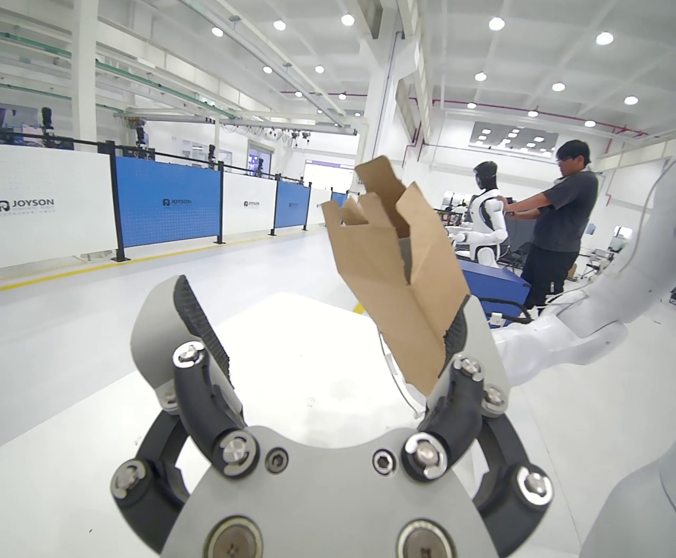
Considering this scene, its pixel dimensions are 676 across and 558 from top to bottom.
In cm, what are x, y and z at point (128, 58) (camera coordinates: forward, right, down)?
(418.9, -367.1, -414.1)

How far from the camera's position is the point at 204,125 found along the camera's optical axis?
19.197 ft

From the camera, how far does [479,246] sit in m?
2.27

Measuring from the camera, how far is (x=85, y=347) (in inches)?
53.81

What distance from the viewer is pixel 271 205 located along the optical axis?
460.1 centimetres

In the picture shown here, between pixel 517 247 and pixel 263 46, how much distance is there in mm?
6042

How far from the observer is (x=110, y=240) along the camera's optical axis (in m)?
2.46

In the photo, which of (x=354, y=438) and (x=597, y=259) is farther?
(x=597, y=259)

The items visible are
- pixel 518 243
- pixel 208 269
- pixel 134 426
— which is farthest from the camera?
pixel 518 243

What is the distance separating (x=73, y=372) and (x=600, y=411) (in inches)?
125.45

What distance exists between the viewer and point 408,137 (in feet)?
23.85

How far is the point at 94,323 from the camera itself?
5.180 feet

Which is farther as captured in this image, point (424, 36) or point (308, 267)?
point (424, 36)

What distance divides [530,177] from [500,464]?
8723mm

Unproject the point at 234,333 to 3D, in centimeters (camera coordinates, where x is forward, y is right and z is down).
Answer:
(61.4, -23.0, 11.8)

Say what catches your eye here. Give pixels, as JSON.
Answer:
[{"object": "carton", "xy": [391, 264]}]

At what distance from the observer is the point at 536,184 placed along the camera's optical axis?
6.33 m

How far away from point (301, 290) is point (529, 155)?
7534mm
